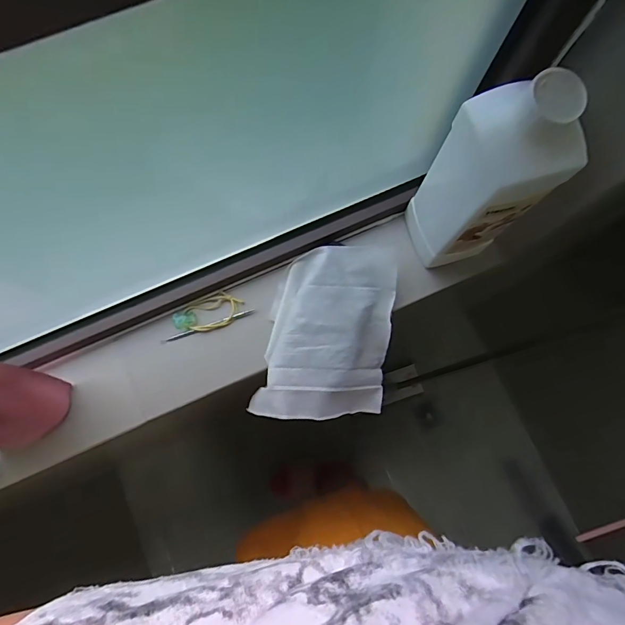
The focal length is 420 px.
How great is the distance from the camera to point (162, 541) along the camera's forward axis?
4.144 feet

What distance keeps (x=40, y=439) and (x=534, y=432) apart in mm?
1348

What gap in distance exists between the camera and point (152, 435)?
52.24 inches

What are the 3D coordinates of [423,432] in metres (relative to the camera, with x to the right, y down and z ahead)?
(0.389, 0.420, 1.468)

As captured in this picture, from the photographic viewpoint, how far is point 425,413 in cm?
145.2

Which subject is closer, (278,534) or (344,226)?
(344,226)

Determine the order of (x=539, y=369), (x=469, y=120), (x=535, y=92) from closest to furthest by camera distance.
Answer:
(x=535, y=92) → (x=469, y=120) → (x=539, y=369)

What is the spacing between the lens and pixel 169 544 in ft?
4.152

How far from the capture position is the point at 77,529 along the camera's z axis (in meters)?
1.200

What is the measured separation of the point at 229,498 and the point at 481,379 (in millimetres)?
876

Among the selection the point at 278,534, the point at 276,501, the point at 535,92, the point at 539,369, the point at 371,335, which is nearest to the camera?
the point at 535,92

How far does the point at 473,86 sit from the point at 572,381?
2.897ft

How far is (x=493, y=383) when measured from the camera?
1350mm

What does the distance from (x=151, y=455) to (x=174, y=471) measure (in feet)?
0.287

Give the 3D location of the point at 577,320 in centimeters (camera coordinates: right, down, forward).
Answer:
(51.5, 1.5, 81.6)

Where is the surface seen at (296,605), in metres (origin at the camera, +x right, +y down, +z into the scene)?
(-0.005, 0.102, 0.146)

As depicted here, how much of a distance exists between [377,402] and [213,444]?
98.1 cm

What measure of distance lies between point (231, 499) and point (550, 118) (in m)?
1.310

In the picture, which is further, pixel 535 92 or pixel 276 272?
pixel 276 272

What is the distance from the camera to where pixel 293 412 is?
44.5 centimetres

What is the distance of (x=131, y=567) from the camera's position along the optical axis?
4.010 feet

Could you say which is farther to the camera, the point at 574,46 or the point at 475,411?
the point at 475,411

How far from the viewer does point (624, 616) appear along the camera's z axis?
11.7cm
